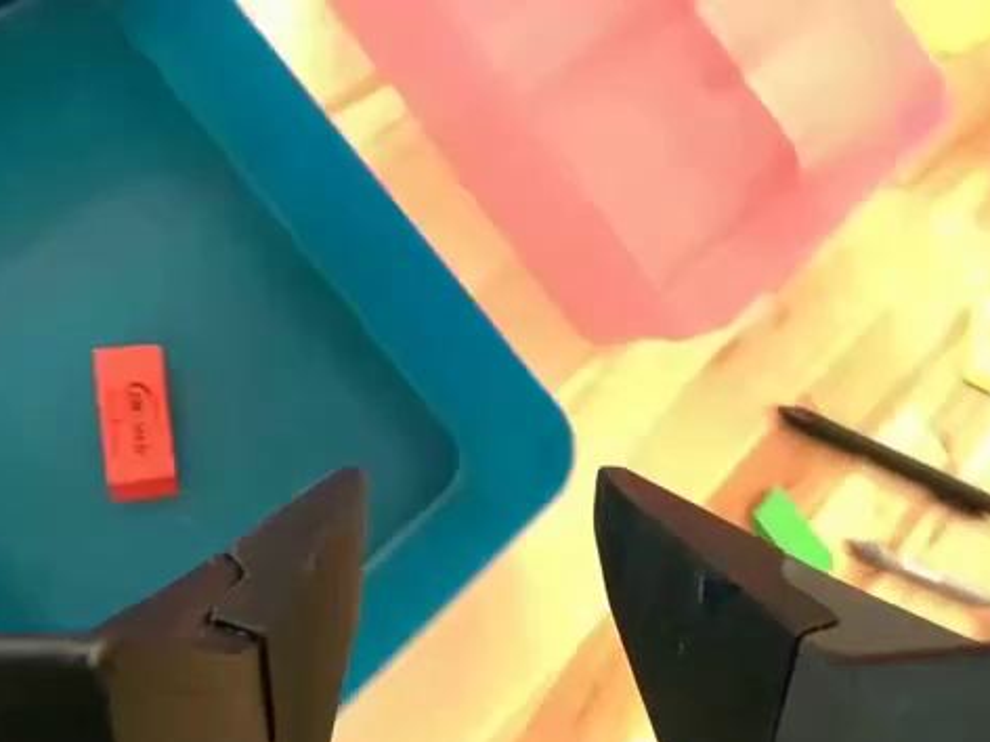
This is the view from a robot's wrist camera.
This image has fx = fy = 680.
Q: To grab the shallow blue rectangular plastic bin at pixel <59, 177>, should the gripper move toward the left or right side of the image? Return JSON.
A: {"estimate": "left"}
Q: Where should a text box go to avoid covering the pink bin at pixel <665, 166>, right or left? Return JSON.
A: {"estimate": "left"}
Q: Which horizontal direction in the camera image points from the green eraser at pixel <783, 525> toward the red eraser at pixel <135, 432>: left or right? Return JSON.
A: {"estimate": "left"}
